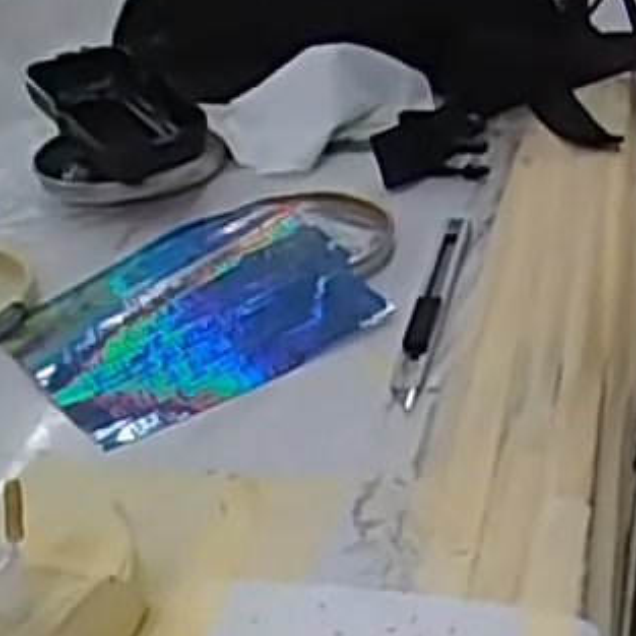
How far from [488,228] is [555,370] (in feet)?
0.39

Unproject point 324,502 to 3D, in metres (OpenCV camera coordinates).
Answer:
(0.002, 0.057, 0.381)

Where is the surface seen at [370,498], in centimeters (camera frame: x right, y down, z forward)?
(1.6, 5.6, 38.0)

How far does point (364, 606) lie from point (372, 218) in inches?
9.50

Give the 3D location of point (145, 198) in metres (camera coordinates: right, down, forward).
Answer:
(-0.077, -0.054, 0.584)

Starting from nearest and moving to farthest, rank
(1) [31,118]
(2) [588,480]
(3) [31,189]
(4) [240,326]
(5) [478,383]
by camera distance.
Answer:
(2) [588,480], (5) [478,383], (4) [240,326], (3) [31,189], (1) [31,118]

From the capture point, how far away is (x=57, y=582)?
0.31 m

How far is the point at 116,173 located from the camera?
0.57m

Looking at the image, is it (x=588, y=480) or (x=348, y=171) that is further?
(x=348, y=171)

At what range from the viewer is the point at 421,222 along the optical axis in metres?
0.54

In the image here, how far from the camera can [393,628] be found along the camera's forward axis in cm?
32.8

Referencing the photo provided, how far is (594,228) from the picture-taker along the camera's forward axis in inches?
20.21

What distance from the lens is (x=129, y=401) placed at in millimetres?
443

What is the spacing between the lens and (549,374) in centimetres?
42.0

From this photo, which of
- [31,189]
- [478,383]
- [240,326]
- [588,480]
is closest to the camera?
[588,480]

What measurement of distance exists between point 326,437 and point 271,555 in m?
0.06

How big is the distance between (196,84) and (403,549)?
0.50 m

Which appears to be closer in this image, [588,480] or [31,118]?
[588,480]

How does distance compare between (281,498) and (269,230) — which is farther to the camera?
(269,230)

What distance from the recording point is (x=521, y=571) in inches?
13.46

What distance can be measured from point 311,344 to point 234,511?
0.10m

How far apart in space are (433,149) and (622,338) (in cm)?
17.6

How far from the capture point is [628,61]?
613mm
